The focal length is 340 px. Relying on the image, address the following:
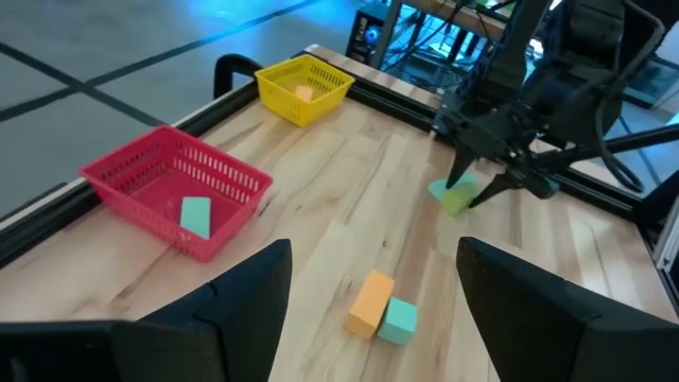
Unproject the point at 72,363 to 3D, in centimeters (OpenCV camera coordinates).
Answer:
(-2.9, 1.8, 3.7)

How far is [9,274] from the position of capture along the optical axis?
29.6 centimetres

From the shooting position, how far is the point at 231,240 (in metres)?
0.382

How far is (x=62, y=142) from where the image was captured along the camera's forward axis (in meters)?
1.536

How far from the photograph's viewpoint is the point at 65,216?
0.337 m

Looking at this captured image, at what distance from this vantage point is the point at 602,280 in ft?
1.635

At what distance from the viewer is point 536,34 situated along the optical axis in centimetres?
54.5

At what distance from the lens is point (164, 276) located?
33.2cm

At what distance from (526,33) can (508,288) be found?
1.960 ft

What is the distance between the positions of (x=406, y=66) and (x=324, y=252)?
2633mm

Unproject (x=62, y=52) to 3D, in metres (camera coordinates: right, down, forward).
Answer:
(-1.692, -0.856, 2.048)

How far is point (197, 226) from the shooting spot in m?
0.362

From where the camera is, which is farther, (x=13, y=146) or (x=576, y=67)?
(x=13, y=146)

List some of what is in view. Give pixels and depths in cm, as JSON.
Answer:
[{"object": "green block", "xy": [455, 198], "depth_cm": 50.4}]

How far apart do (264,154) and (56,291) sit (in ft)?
0.936

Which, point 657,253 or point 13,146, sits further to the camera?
point 13,146

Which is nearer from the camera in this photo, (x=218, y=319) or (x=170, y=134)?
(x=218, y=319)

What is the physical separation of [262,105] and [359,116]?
0.180m
